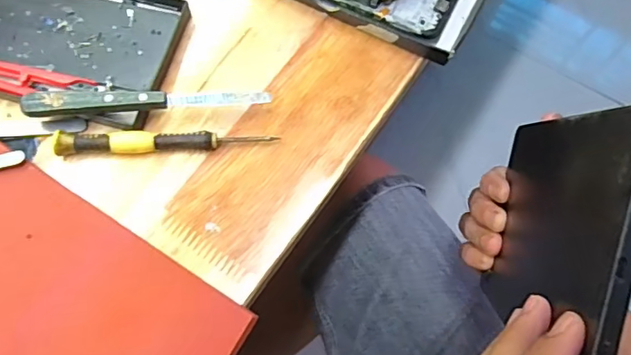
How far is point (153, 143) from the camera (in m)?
0.310
